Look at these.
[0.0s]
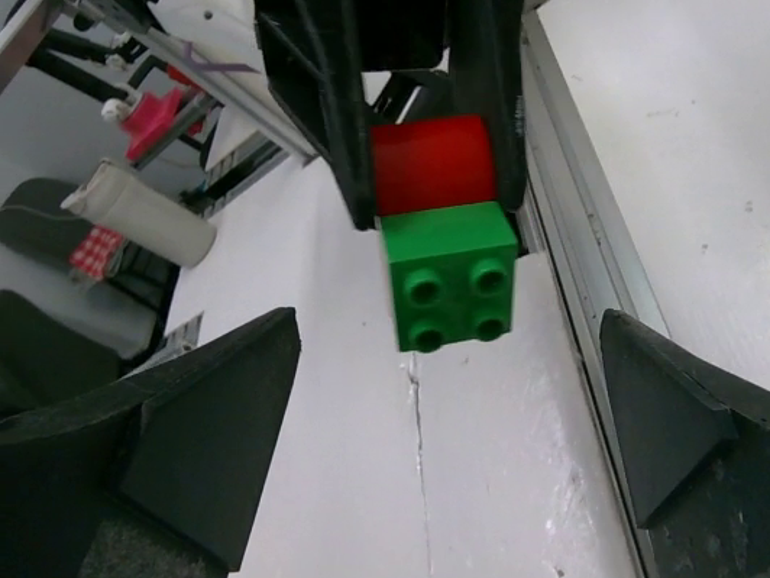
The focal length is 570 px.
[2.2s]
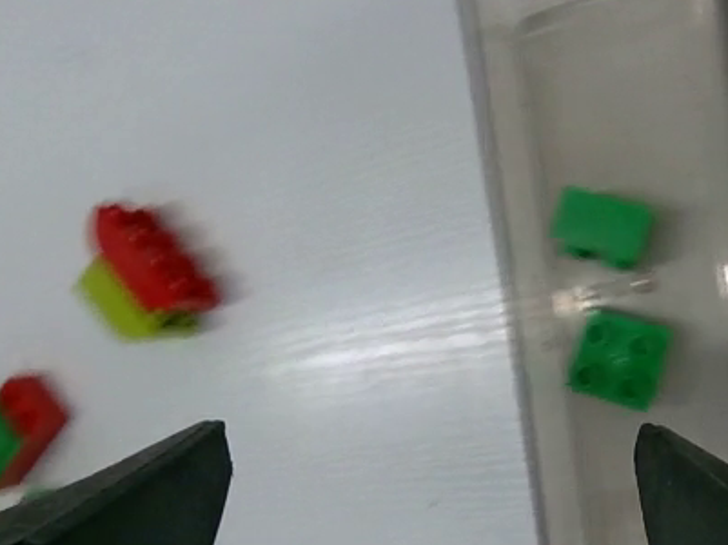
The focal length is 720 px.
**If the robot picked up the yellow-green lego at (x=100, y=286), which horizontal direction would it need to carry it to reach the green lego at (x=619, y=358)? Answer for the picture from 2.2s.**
right

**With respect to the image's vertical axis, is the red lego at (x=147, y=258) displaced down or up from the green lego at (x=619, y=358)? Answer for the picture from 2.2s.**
up

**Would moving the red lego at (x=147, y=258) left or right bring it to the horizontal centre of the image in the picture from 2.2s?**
right

